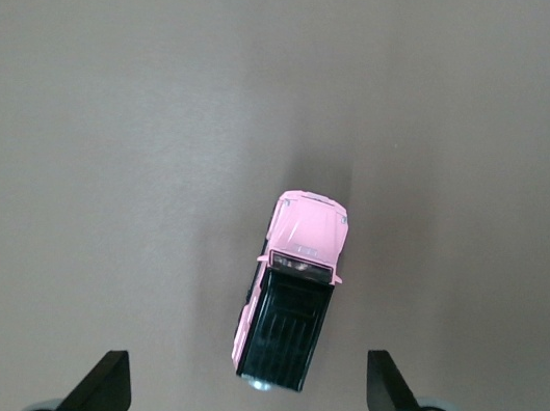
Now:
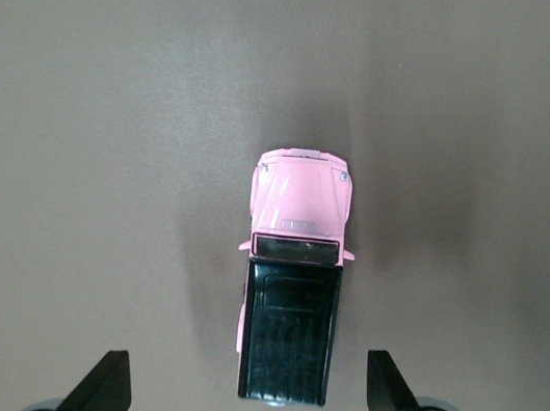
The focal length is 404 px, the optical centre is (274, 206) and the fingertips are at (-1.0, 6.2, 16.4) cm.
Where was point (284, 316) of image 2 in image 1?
[286, 316]
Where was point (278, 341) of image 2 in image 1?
[276, 335]
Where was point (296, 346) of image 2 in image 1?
[289, 341]
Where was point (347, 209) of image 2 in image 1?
[342, 244]
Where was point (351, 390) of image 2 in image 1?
[320, 380]
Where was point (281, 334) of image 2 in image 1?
[280, 330]
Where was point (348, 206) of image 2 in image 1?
[343, 242]
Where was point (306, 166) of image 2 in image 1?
[317, 207]
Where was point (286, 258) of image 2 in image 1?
[293, 273]
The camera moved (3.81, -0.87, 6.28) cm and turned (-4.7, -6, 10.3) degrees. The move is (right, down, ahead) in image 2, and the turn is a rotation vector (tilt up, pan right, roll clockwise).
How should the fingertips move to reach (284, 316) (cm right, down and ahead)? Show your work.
Match in image 1: (286, 316)
Lens distortion: small
With the camera's turn undone = (286, 316) rotated by (4.7, 6, -10.3) degrees = (344, 275)
Parallax in x = 344 - 284 = 60 px
Pixels from centre = 344 - 274 = 70 px
Depth = (focal length * move right - pixels from centre * move ahead) / parallax = (404 * 3.81 - 70 * 6.28) / 60 = (1539.24 - 439.6) / 60 = 1099.64 / 60 = 18.3 cm
Right of the camera = (x - centre x) * depth / focal length = (284 - 274) * 18.3 / 404 = 0.5 cm
Down from the camera = (y - centre y) * depth / focal length = (316 - 206) * 18.3 / 404 = 5.0 cm
From the fingertips = (right, down, depth) - fingertips = (0.5, 5.0, 18.3) - (-1.0, 6.2, 16.4) = (1.5, -1.2, 1.9) cm
Between the fingers? no
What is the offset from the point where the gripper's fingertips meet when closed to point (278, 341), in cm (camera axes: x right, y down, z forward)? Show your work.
Match in image 1: (276, 335)
Lens distortion: small
With the camera's turn undone = (276, 335) rotated by (4.7, 6, -10.3) degrees = (338, 294)
Parallax in x = 338 - 278 = 60 px
Pixels from centre = 338 - 274 = 64 px
Depth = (focal length * move right - pixels from centre * move ahead) / parallax = (404 * 3.81 - 64 * 6.28) / 60 = (1539.24 - 401.92) / 60 = 1137.32 / 60 = 19.0 cm
Right of the camera = (x - centre x) * depth / focal length = (278 - 274) * 19.0 / 404 = 0.2 cm
Down from the camera = (y - centre y) * depth / focal length = (341 - 206) * 19.0 / 404 = 6.3 cm
From the fingertips = (right, down, depth) - fingertips = (0.2, 6.3, 19.0) - (-1.0, 6.2, 16.4) = (1.2, 0.1, 2.6) cm
Between the fingers? no
